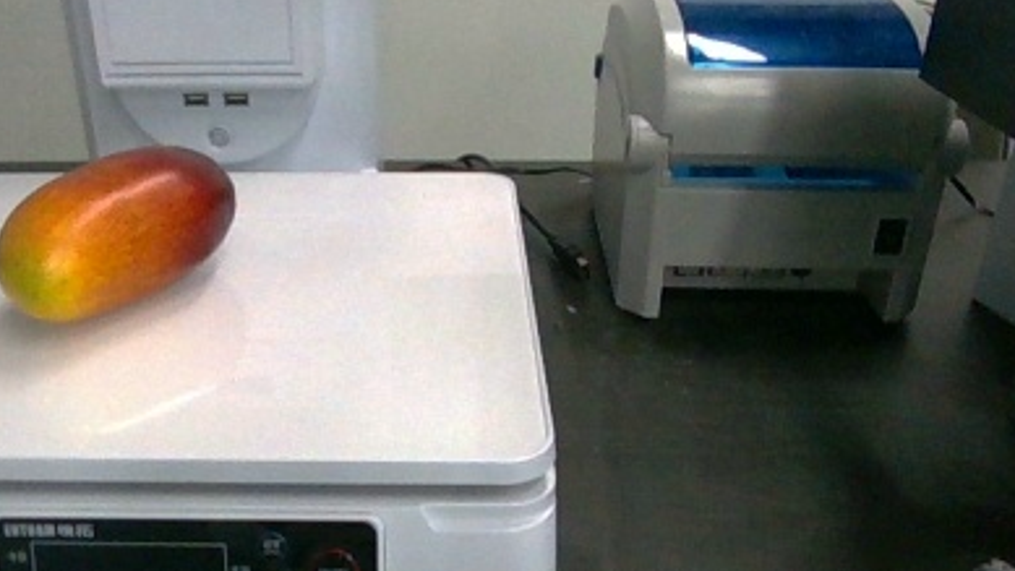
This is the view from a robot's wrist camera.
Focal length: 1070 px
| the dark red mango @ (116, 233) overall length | 4.2 inches. |
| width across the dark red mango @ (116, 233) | 2.3 inches. |
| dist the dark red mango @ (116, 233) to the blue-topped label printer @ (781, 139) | 14.1 inches. |
